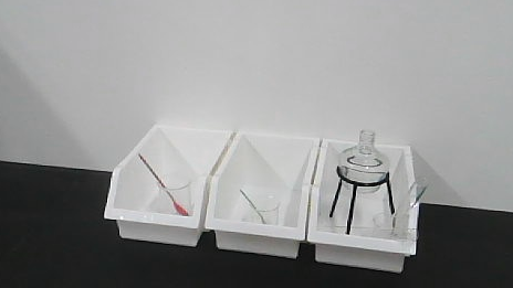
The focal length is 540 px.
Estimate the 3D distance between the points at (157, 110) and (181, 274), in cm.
33.8
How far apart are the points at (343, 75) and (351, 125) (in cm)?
9.2
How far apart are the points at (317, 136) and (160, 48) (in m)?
0.323
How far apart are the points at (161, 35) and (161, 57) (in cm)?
4.1
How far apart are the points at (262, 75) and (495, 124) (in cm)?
40.6
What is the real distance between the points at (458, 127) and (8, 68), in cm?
85.0
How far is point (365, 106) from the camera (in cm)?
94.3
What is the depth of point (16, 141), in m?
1.129
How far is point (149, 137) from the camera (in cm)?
101.2
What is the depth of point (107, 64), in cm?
100.6
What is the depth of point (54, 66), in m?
1.040
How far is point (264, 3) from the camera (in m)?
0.907
